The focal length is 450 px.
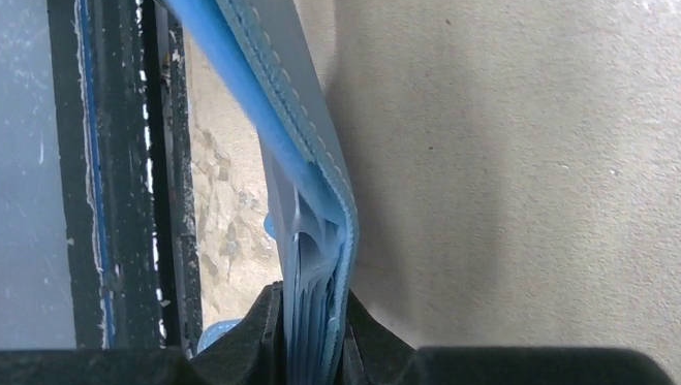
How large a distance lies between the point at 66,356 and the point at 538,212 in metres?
0.13

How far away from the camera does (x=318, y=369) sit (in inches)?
3.92

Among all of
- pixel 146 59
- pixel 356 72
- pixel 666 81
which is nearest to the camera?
pixel 666 81

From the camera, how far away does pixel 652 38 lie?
115 millimetres

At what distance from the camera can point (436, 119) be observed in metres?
0.15

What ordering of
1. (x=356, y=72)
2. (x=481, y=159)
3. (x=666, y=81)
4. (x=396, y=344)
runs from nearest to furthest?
(x=396, y=344) → (x=666, y=81) → (x=481, y=159) → (x=356, y=72)

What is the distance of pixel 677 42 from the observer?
112mm

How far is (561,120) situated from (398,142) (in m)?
0.05

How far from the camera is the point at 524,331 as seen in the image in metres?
0.14

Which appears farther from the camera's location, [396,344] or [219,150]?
[219,150]

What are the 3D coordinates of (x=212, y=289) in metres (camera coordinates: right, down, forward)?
(-0.067, 0.051, 0.231)

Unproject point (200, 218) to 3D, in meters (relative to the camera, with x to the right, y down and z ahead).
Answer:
(-0.073, 0.014, 0.232)

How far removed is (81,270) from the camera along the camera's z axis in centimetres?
30.6

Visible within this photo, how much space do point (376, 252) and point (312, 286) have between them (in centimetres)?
8.1

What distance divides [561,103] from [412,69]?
0.05 m

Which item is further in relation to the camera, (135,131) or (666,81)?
(135,131)

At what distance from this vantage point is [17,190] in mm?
369

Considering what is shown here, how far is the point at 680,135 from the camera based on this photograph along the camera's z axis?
114 millimetres

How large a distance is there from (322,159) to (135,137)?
215mm

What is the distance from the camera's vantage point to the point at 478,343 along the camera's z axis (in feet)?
0.49

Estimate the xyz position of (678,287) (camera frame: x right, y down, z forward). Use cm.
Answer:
(8.5, 2.4, 11.6)

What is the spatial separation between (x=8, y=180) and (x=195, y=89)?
27.1cm

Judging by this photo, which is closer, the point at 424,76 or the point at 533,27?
the point at 533,27
